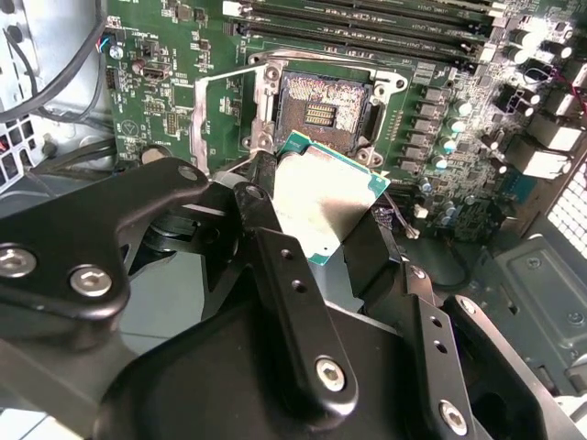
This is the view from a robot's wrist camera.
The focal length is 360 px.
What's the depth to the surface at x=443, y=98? 23.9 cm
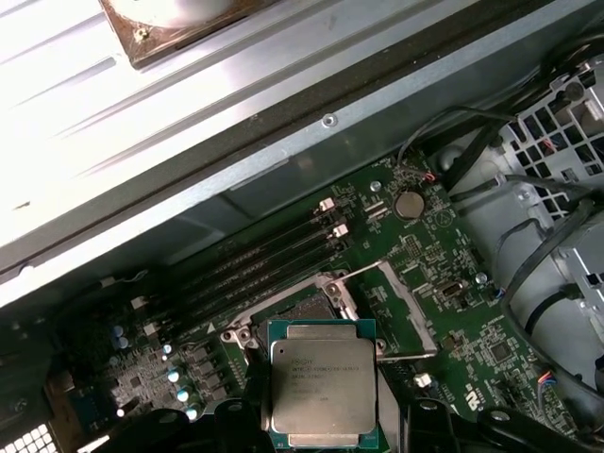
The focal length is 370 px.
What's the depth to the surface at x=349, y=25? 30.1 cm
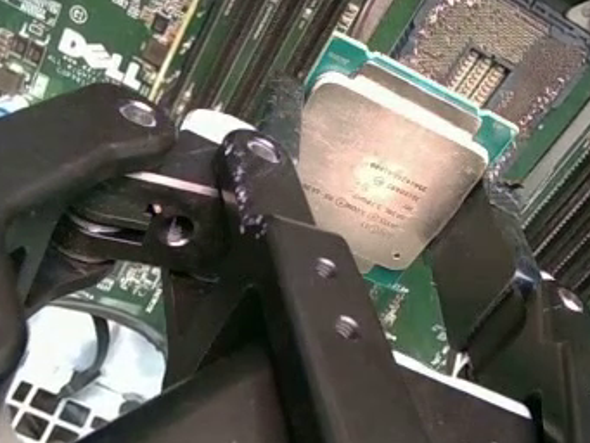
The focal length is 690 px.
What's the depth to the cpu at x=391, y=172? 14.5 cm
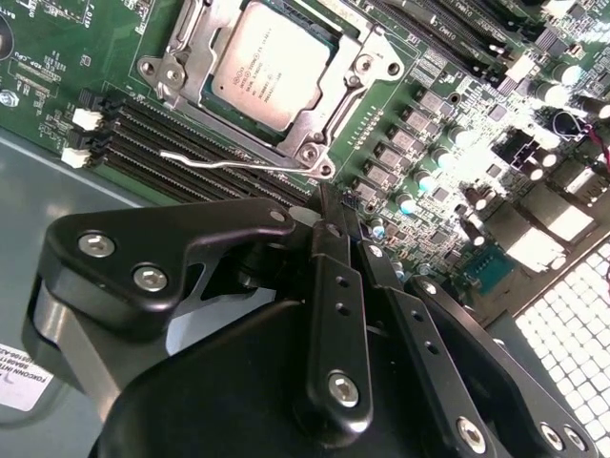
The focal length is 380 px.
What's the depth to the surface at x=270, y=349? 7.4 cm
